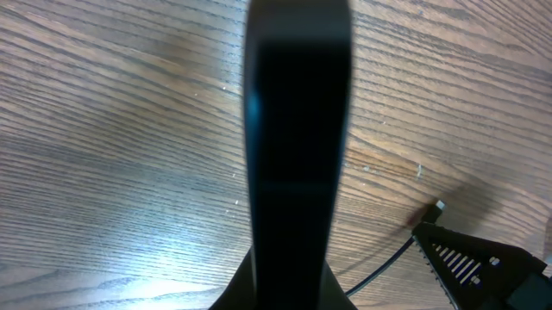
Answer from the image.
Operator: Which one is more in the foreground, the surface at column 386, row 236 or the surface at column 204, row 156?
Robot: surface at column 204, row 156
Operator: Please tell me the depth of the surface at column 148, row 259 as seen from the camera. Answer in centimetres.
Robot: 21.4
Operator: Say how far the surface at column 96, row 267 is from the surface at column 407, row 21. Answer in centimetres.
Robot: 29.9
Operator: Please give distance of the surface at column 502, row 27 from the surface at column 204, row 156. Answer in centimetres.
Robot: 27.2
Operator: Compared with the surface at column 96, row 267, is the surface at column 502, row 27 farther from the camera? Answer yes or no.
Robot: yes
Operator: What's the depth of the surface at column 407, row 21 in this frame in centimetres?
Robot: 21.4
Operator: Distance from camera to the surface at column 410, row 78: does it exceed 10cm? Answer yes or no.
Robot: yes
